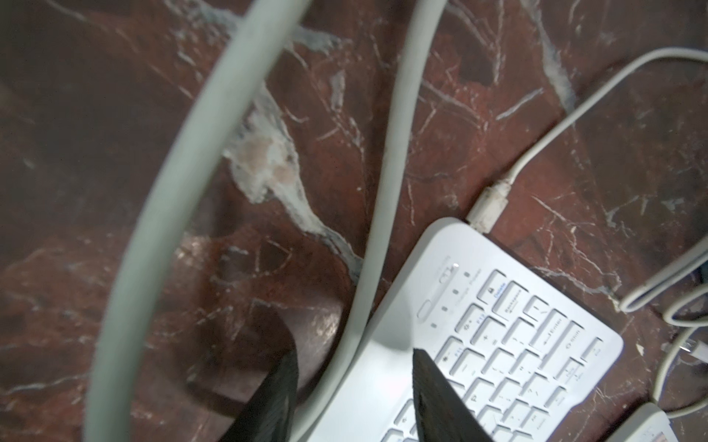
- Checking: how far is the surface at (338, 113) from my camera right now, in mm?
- about 78 millimeters
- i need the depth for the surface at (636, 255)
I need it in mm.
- about 135 millimeters
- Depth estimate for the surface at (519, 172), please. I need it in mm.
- about 102 millimeters
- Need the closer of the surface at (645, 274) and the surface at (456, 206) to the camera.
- the surface at (456, 206)
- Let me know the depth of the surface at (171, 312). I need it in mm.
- about 81 millimeters
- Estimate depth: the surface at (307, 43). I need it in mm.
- about 71 millimeters
